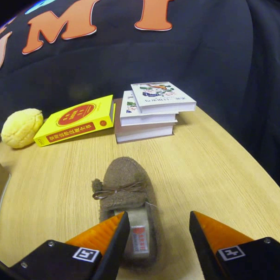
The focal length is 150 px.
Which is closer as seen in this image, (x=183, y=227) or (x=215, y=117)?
(x=183, y=227)

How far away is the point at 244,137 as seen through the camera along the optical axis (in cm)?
76.2

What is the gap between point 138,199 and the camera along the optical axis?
0.571 ft

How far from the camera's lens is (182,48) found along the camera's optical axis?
1.868 ft

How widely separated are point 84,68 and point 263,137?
0.929 metres

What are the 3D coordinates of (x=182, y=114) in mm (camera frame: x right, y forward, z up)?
(153, 542, 111)

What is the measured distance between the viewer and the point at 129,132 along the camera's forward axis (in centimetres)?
40.6

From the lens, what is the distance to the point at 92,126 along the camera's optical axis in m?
0.412

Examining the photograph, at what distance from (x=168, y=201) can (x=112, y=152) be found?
8.00 inches

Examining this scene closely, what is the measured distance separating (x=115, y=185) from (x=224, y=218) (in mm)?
190

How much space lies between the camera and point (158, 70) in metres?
0.629

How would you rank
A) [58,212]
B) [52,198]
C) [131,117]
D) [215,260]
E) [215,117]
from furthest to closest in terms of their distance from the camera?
1. [215,117]
2. [131,117]
3. [52,198]
4. [58,212]
5. [215,260]

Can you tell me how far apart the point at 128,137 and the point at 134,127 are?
32mm

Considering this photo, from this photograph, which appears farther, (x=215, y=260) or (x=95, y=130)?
(x=95, y=130)

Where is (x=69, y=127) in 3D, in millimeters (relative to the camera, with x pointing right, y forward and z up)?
(-202, 402, 44)

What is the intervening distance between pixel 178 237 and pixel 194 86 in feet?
2.435

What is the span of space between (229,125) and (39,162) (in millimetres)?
925

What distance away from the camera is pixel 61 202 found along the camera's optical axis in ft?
0.846

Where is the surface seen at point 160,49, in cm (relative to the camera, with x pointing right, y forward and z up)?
(7.3, 56.5, 46.9)

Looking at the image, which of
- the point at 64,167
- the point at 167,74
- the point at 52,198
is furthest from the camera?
the point at 167,74

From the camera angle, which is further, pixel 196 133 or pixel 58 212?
pixel 196 133

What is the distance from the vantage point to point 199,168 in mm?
303

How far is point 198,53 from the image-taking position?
23.15 inches
